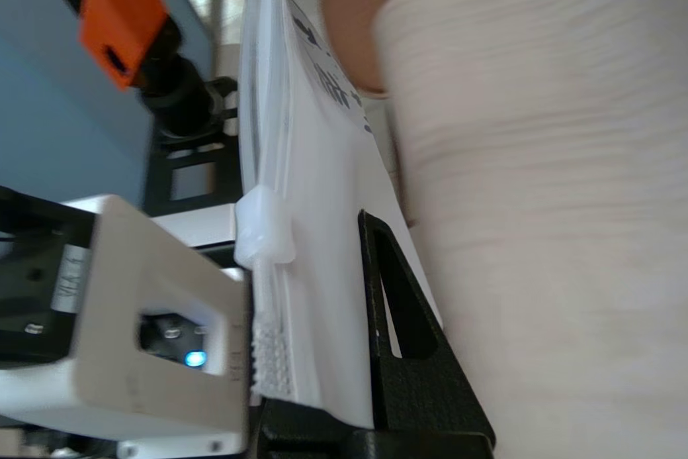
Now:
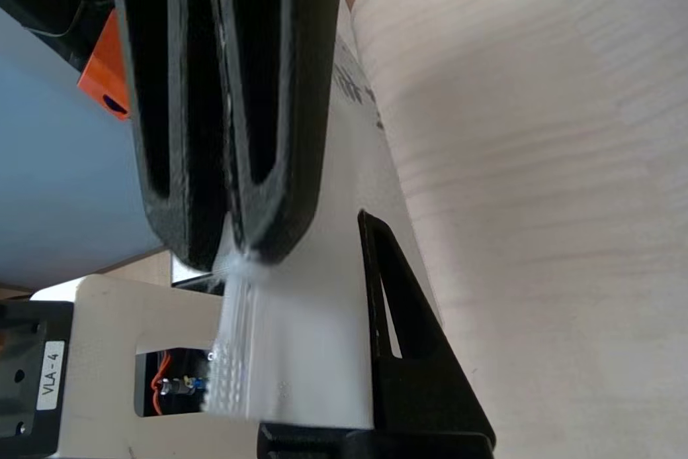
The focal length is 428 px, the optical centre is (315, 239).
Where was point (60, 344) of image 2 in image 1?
[82, 250]
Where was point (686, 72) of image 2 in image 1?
[653, 85]
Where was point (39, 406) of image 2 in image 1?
[53, 305]
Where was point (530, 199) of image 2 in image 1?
[540, 164]
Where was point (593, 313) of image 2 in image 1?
[593, 248]
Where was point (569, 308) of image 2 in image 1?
[574, 245]
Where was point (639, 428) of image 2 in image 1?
[632, 332]
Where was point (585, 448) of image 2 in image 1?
[590, 350]
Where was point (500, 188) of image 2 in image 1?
[515, 155]
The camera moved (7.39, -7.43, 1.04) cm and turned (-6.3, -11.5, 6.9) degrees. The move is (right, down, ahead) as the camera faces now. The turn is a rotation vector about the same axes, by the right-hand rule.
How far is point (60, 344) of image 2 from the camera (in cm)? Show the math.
In image 1: (82, 250)
Lens distortion: small
Corrected for the turn = (82, 250) rotated by (6.3, 11.5, -6.9) degrees = (183, 225)
Disparity in x = 183 − 60 = 123 px
Pixels from centre = 183 − 315 = -132 px
Depth = (focal length × move right − pixels from centre × move ahead) / disparity = (428 × 7.39 − (-132) × 1.04) / 123 = (3162.92 − (-137.28)) / 123 = 3300.2 / 123 = 26.8 cm
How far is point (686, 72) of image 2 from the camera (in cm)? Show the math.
In image 1: (653, 85)
Lens distortion: small
Corrected for the turn = (653, 85) rotated by (6.3, 11.5, -6.9) degrees = (818, -70)
Disparity in y = -70 − 72 = -142 px
Pixels from centre = -70 − 239 = -309 px
Depth = (focal length × move down − pixels from centre × move ahead) / disparity = (428 × (-7.43) − (-309) × 1.04) / (-142) = (-3180.04 − (-321.36)) / (-142) = -2858.68 / (-142) = 20.1 cm
